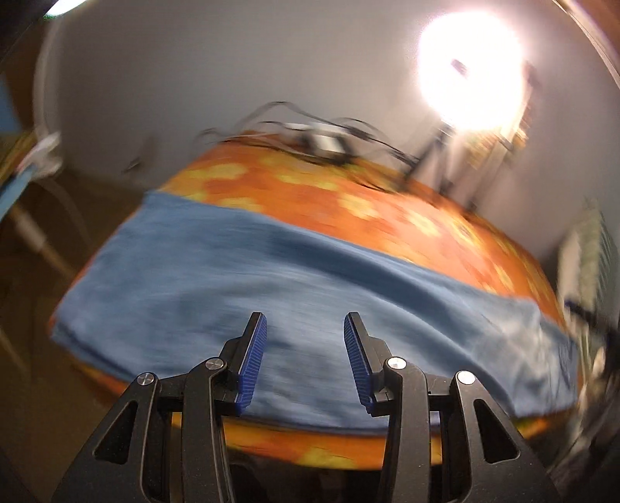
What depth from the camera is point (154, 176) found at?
2.507 ft

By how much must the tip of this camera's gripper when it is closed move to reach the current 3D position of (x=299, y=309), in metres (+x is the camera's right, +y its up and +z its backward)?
(-0.008, -0.019, -0.115)

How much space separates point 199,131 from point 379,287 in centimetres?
69.7

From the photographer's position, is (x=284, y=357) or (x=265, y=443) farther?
(x=284, y=357)

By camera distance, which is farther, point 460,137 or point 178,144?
point 178,144

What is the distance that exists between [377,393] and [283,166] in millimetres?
471

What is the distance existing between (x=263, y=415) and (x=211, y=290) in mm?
131

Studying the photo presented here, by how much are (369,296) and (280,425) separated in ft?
0.58

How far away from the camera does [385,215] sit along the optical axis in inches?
17.44

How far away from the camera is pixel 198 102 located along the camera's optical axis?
0.56 metres

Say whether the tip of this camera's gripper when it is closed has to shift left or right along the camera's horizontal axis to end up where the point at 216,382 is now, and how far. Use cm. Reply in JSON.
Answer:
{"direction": "left", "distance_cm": 3.3}

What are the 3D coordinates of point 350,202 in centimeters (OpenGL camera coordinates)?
(8.3, 10.5, -43.8)

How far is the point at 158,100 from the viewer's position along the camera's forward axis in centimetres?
54.8

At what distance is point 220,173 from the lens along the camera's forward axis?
398mm

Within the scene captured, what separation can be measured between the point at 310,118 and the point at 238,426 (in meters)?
0.65

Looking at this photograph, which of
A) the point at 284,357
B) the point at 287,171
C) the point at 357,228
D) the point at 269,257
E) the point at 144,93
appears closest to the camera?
the point at 284,357

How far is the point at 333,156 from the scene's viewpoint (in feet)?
1.68

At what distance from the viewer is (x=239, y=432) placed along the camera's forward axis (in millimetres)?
149

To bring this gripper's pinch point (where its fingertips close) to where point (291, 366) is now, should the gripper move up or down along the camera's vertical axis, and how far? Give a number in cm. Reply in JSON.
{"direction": "down", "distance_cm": 6.2}

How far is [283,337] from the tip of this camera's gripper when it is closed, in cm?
9.9

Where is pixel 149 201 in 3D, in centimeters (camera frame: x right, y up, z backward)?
(-22.8, 8.3, -28.6)

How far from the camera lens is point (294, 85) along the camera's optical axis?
0.50m

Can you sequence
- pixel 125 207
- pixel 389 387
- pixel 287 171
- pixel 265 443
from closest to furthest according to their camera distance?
pixel 389 387, pixel 265 443, pixel 287 171, pixel 125 207

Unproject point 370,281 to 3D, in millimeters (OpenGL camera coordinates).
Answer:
(78, -29, -288)

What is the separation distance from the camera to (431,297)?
0.974 ft

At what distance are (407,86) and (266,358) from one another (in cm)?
63.3
